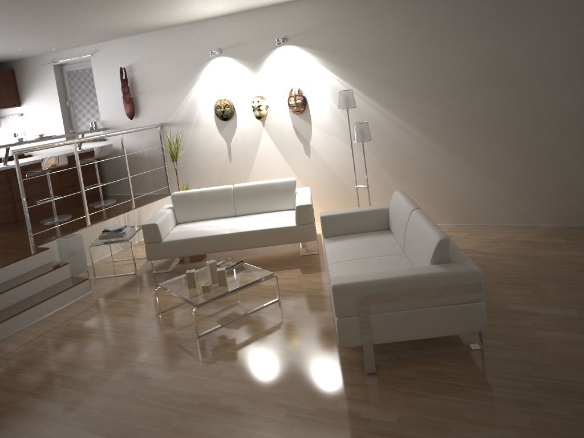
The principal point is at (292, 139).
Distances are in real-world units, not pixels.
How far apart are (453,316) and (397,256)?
86 cm

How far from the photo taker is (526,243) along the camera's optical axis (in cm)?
479

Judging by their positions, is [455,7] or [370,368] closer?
[370,368]

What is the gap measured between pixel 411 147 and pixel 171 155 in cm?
303

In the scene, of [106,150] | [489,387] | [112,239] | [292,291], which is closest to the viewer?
[489,387]

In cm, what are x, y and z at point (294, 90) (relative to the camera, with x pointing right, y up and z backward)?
(3, 60, -618)

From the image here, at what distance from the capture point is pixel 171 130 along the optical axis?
7180mm

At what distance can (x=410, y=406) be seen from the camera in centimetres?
268

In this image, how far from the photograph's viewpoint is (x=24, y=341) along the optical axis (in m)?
4.09

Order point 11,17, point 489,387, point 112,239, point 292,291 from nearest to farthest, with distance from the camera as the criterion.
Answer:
point 489,387 < point 292,291 < point 11,17 < point 112,239

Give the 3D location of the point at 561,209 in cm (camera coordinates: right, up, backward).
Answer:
(277, -72, -513)

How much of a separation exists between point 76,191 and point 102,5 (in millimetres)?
3493

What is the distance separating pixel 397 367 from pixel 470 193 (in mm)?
2899

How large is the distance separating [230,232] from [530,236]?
3.01 m

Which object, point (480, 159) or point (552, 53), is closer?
point (552, 53)

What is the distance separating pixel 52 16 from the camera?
5.13m

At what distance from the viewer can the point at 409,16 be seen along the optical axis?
5.50 meters

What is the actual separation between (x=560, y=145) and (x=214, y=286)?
3672 millimetres

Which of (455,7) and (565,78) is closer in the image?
(565,78)

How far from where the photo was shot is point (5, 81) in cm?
828

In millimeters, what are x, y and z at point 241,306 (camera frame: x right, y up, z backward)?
(-426, -1414, -4218)

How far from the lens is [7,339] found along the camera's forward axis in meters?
4.18

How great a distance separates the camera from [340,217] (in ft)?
14.9
